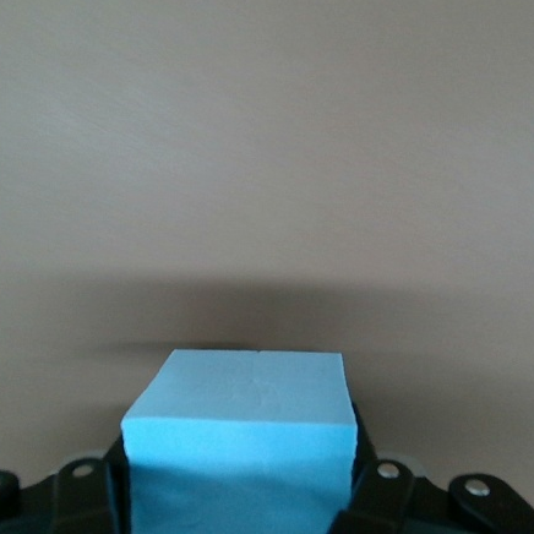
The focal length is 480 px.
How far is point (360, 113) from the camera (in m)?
0.195
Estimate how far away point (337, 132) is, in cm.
19.4
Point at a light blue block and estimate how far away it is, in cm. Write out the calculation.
Position in the image: (241, 436)
Endpoints: (124, 442), (355, 442)
Apparent size = 355 − 124 = 231 px
Real size ≈ 5.9 cm
Distance from the camera = focal length × real size / apparent size = 480 × 5.9 / 231 = 12.3 cm
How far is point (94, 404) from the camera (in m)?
0.186
